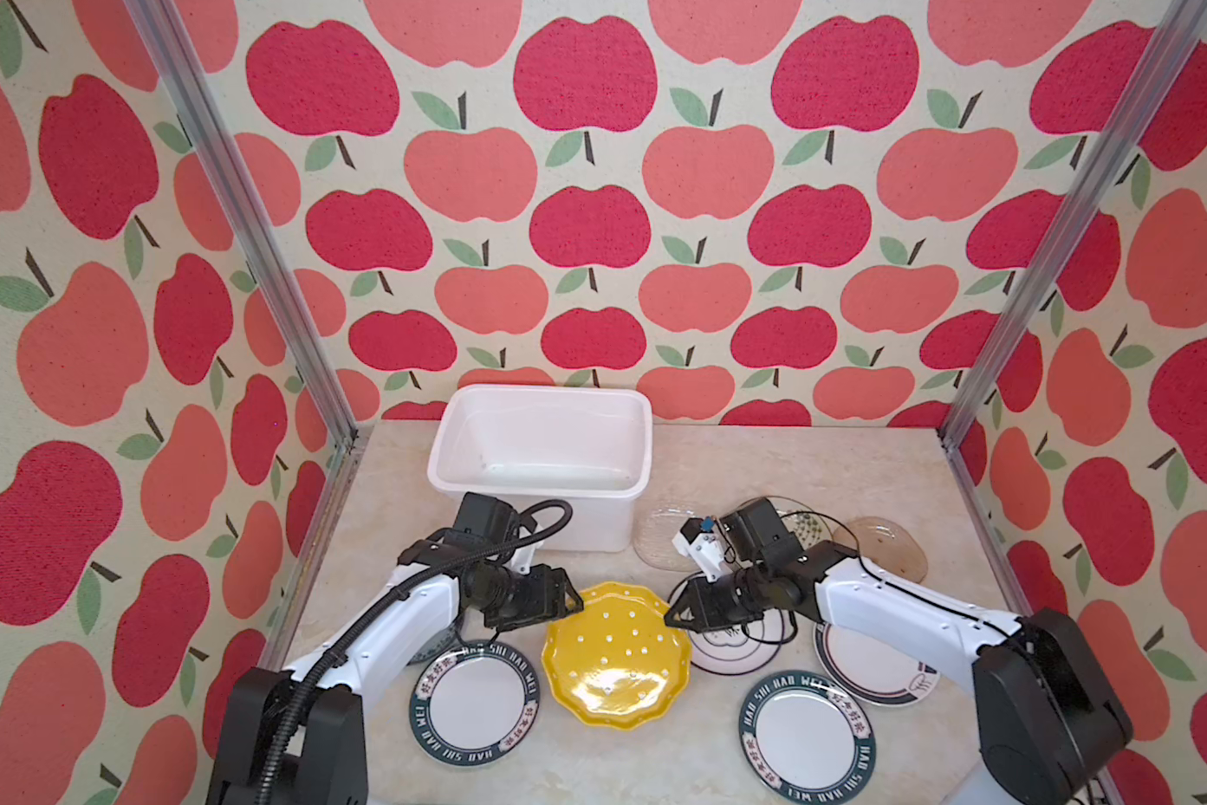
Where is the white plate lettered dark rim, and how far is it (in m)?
(806, 734), 0.860 m
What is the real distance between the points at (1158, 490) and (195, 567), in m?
1.238
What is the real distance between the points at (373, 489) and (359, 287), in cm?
35.3
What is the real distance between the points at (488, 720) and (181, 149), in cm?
84.4
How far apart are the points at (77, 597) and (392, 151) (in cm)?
67.0
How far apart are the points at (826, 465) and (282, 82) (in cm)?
101.9
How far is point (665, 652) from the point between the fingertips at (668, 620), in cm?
4.4
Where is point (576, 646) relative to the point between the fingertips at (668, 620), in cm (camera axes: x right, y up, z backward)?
-12.4, -2.9, 2.7
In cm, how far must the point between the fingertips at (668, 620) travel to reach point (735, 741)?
18.3
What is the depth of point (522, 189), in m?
0.930
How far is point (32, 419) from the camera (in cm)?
59.7
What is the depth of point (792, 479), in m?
1.160
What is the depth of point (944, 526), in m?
1.090
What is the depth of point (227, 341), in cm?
89.7
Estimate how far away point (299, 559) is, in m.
1.108
